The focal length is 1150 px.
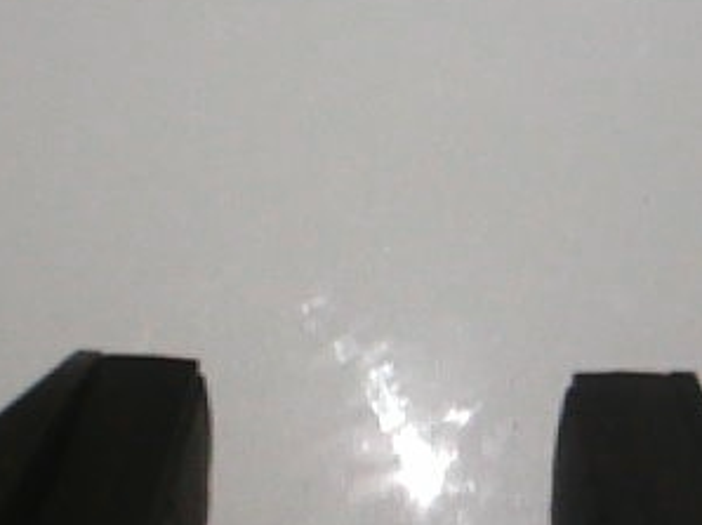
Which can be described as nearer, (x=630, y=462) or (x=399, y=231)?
(x=630, y=462)

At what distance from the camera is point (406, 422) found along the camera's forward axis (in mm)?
419

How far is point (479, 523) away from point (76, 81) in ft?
0.995

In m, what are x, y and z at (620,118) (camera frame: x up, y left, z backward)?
(0.063, -0.119, -0.504)

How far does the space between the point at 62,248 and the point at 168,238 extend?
0.149 feet

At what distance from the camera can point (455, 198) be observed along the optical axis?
48.6 cm

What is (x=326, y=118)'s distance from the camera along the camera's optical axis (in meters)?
0.527

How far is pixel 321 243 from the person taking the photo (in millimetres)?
478

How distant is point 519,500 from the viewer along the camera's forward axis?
1.294 feet

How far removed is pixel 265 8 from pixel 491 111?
14.1cm

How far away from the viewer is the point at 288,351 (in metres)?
0.446

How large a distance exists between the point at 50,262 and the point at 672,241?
25.6cm

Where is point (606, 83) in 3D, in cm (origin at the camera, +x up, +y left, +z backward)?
(8.2, -11.7, -51.9)

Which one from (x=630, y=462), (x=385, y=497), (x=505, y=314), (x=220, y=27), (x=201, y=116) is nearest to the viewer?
(x=630, y=462)

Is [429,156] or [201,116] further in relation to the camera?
[201,116]

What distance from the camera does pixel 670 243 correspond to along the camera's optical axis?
456 mm

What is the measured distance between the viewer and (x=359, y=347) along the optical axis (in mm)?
443

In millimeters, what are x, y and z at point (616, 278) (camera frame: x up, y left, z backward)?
(-6, -103, -449)

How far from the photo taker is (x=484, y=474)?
0.402 m

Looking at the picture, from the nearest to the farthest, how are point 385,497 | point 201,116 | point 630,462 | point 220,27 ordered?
point 630,462 → point 385,497 → point 201,116 → point 220,27

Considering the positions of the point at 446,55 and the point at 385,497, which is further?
the point at 446,55

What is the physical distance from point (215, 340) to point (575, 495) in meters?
0.357

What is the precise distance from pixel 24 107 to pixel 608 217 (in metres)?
0.281
